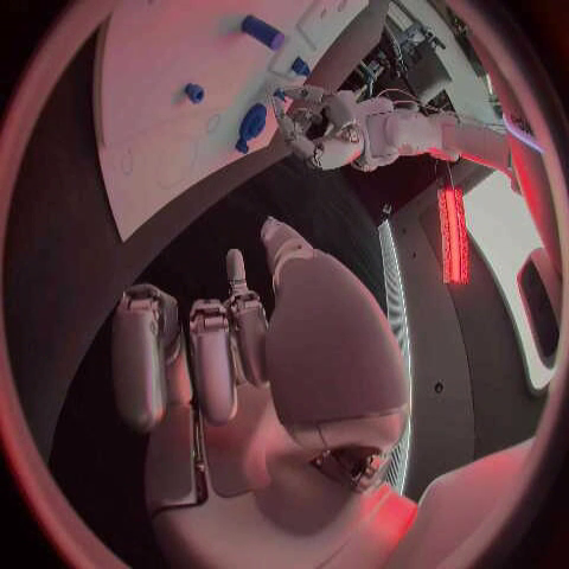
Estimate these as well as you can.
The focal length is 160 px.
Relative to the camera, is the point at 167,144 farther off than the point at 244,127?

No.

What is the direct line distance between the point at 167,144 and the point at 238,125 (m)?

Approx. 0.137 m.

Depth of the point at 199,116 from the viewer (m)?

Approx. 0.132 m.

